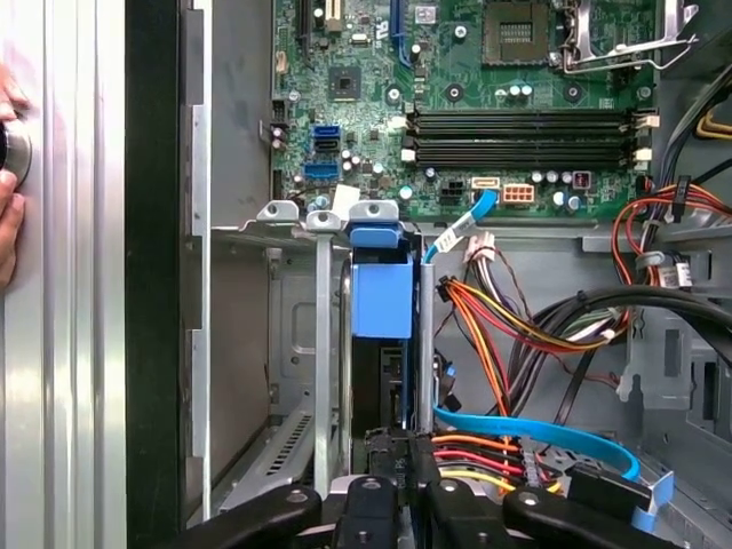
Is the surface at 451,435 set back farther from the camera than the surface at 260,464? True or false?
False.
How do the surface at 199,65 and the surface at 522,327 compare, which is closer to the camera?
The surface at 199,65.
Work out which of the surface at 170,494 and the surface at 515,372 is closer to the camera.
The surface at 170,494.
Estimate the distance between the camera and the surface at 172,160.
~0.15 metres.
